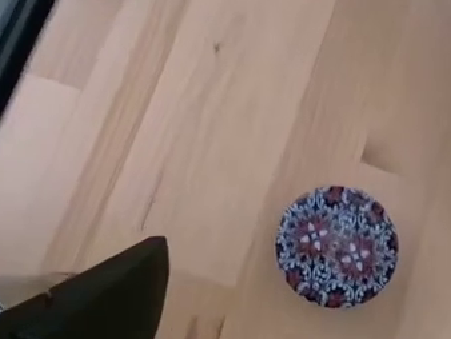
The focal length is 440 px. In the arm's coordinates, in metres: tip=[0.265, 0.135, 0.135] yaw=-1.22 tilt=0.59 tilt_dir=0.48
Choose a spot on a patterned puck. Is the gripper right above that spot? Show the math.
Patterned puck: pixel (335, 247)
Spot straight below the gripper: (320, 271)
Gap right in the picture ≈ 0.007 m
Gap up in the picture ≈ 0.011 m
Picture right, in the arm's axes = (cos(yaw), sin(yaw)) = (cos(-1.22), sin(-1.22)) = (0.344, -0.939)
Picture up, in the arm's axes = (-sin(yaw), cos(yaw)) = (0.939, 0.344)
Move = gap right · picture right + gap up · picture up = 0.007 · (0.344, -0.939) + 0.011 · (0.939, 0.344) = (0.013, -0.003) m
Target = tip + move = (0.265, 0.135) + (0.013, -0.003) = (0.278, 0.132) m
Distance to move = √(0.013² + (-0.003)²) = 0.013 m
Lined up (within 0.02 m)? 0.013 < 0.02, so yes
